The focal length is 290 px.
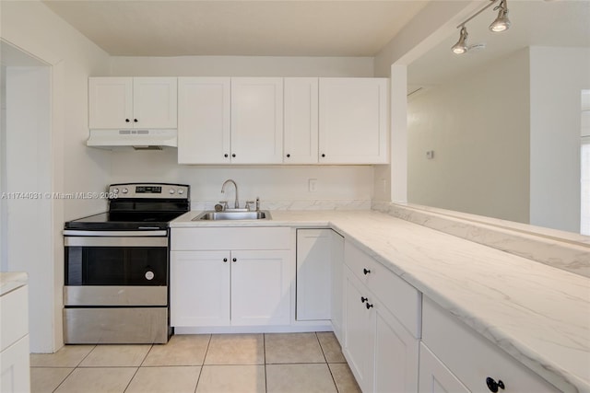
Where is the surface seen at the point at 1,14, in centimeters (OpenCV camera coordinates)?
(-157, -98, 155)

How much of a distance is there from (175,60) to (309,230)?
1.99 metres

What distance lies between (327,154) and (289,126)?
0.39m

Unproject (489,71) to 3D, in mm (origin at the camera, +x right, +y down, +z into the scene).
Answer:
(2035, -1308, 3033)

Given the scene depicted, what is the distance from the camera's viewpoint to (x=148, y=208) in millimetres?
2570

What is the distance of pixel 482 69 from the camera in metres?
3.09

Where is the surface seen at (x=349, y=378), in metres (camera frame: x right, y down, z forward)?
(0.32, 1.06, 1.68)

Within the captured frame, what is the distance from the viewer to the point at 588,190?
9.01 feet

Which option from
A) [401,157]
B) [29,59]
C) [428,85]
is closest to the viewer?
[29,59]

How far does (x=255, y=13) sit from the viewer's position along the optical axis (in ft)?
6.47

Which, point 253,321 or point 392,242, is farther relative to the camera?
point 253,321

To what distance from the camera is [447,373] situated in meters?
0.76

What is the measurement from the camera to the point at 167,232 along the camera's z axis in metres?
2.02

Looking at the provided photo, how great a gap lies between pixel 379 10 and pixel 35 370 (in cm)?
315

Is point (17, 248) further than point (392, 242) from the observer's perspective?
Yes

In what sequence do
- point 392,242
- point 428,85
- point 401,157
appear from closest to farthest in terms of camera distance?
point 392,242
point 401,157
point 428,85

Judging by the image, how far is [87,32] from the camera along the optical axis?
7.26ft

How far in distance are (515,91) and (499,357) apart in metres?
3.08

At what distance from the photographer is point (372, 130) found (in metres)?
2.43

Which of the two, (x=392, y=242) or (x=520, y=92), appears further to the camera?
(x=520, y=92)

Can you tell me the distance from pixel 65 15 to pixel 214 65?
1071mm

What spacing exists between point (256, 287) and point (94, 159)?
169 centimetres

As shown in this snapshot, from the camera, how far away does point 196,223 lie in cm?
204
